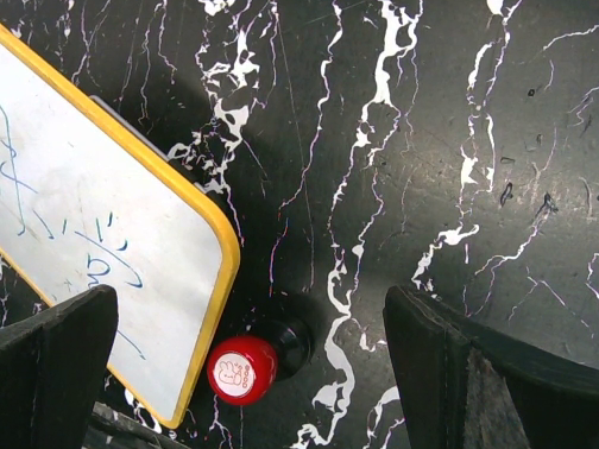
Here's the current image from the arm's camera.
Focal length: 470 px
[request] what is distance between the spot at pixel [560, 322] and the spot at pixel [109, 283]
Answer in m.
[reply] 0.250 m
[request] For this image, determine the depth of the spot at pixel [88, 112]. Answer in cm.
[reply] 19.0 cm
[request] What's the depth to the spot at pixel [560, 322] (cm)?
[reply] 26.0 cm
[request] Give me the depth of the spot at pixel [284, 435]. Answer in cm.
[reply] 31.1 cm
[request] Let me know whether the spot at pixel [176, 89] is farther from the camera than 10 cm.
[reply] yes
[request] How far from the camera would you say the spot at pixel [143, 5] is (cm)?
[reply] 34.8 cm
